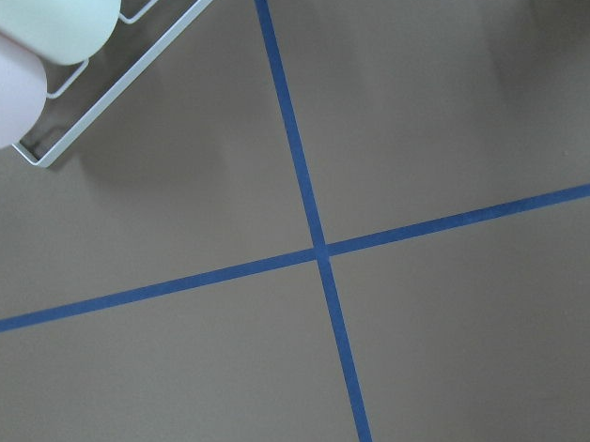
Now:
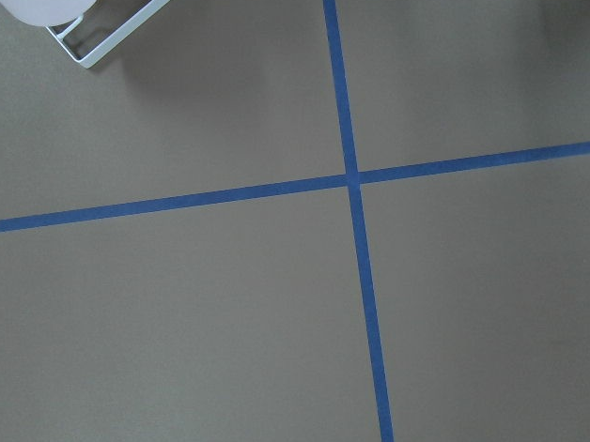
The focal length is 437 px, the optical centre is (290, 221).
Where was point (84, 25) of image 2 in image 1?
[39, 125]
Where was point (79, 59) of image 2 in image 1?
[37, 161]
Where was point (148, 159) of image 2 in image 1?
[114, 251]
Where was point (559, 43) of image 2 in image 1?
[515, 95]
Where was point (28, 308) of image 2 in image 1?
[8, 413]
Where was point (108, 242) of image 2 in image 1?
[81, 339]
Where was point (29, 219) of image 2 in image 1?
[1, 323]
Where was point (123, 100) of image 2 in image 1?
[84, 196]
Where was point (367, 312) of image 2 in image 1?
[350, 386]
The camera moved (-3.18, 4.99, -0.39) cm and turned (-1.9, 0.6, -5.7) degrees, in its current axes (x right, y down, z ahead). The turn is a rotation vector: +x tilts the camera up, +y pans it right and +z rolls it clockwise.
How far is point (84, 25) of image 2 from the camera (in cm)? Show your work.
In image 1: (39, 125)
Lens distortion: small
Without the rotation = (39, 125) rotated by (1.9, -0.6, 5.7) degrees = (42, 84)
Disparity in y = 84 − 25 = 59 px
Pixels from centre = 84 − 221 = -137 px
Depth = (focal length × move down − pixels from centre × move ahead) ÷ disparity = (437 × 4.99 − (-137) × (-0.39)) ÷ 59 = (2180.63 − 53.43) ÷ 59 = 2127.2 ÷ 59 = 36.1 cm
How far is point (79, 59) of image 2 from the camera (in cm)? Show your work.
In image 1: (37, 161)
Lens distortion: small
Without the rotation = (37, 161) rotated by (1.9, -0.6, 5.7) degrees = (37, 120)
Disparity in y = 120 − 59 = 61 px
Pixels from centre = 120 − 221 = -101 px
Depth = (focal length × move down − pixels from centre × move ahead) ÷ disparity = (437 × 4.99 − (-101) × (-0.39)) ÷ 61 = (2180.63 − 39.39) ÷ 61 = 2141.24 ÷ 61 = 35.1 cm
